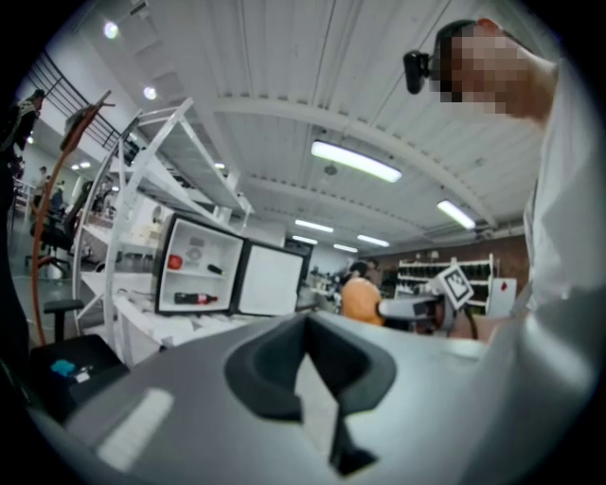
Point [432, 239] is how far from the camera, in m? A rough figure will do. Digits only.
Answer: 3.5
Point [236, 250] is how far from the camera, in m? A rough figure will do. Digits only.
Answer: 0.8
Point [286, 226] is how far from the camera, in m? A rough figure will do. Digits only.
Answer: 5.6
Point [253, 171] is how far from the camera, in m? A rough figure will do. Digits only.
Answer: 2.9
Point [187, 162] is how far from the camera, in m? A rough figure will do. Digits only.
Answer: 1.1
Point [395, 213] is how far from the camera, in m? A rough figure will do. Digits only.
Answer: 3.3
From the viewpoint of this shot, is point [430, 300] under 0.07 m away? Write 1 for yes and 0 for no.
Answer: 0
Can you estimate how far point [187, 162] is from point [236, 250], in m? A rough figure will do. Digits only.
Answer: 1.2
